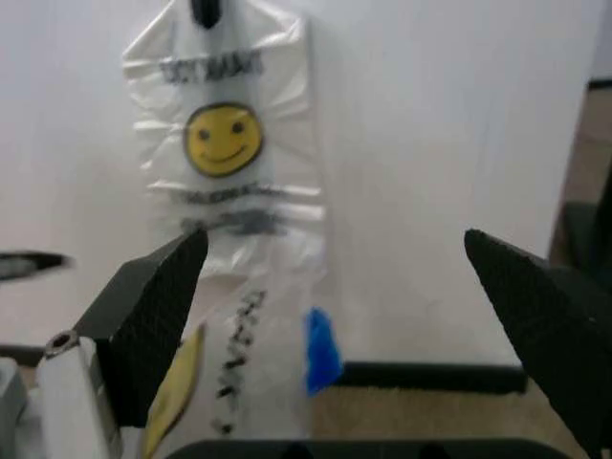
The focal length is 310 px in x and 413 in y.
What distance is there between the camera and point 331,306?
593mm

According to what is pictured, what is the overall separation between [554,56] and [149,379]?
0.541 m

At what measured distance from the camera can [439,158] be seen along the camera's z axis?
0.475 meters

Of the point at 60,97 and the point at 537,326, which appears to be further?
the point at 60,97

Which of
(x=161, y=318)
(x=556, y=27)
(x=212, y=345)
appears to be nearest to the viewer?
(x=161, y=318)

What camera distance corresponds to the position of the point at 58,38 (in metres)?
0.491

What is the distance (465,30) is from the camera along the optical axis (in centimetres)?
41.3

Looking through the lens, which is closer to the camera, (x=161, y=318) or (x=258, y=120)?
(x=161, y=318)

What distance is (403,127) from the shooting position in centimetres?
46.6

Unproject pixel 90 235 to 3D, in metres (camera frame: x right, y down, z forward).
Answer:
(-0.424, 0.006, 0.616)

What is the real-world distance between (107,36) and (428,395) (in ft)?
2.446

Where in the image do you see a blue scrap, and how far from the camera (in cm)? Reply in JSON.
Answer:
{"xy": [323, 349], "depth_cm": 37.5}

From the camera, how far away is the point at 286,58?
1.363 feet

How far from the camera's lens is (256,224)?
1.753 ft

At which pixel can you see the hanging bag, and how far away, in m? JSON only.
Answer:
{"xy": [226, 143], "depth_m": 0.485}

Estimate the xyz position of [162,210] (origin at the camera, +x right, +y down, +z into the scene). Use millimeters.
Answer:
(-240, -27, 531)

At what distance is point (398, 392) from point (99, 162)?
659 millimetres

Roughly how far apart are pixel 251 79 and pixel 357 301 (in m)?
0.345

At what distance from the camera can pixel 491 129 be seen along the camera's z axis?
1.480ft
